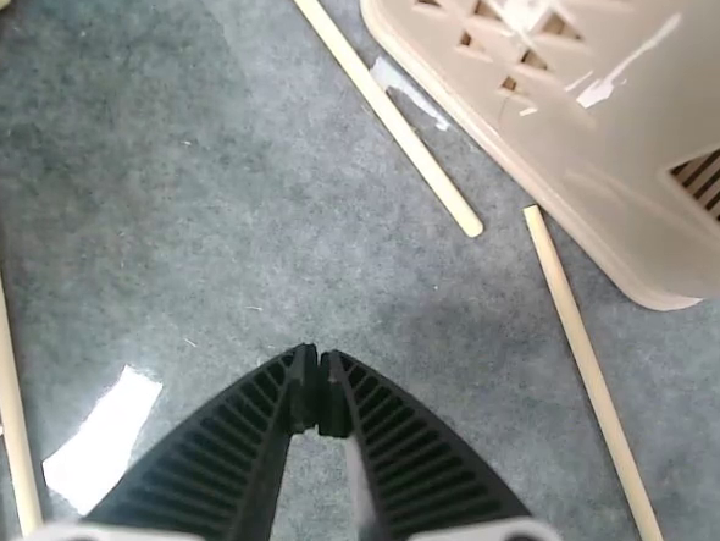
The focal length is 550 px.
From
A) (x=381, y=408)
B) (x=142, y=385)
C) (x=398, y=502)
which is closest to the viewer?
(x=398, y=502)

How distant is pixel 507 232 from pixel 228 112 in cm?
9.5

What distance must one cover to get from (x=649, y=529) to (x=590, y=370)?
51 mm

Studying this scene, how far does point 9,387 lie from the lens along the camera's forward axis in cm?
16.6

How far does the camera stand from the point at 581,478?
170 millimetres

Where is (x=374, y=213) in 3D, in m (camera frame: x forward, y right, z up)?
(0.173, 0.004, 0.018)

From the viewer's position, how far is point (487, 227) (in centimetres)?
17.3

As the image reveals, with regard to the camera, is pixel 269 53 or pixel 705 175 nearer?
pixel 705 175

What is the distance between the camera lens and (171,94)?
0.173 meters

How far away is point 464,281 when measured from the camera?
0.172m

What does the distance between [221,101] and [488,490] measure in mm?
139

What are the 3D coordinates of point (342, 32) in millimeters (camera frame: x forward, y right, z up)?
(176, -6, 75)

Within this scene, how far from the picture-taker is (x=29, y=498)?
0.164 m

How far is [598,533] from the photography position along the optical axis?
0.554 feet

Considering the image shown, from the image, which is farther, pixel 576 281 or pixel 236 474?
pixel 576 281

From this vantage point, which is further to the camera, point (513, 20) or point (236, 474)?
point (513, 20)

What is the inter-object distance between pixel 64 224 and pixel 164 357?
5.1 cm

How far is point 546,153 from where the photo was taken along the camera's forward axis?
150mm

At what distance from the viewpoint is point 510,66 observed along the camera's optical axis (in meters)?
0.131

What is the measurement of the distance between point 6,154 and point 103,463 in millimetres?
99

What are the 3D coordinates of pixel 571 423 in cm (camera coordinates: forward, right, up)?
(17.0, 6.6, -4.7)

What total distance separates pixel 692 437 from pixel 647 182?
9.5 cm

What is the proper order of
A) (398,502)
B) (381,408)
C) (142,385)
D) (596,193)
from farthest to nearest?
(142,385), (596,193), (381,408), (398,502)
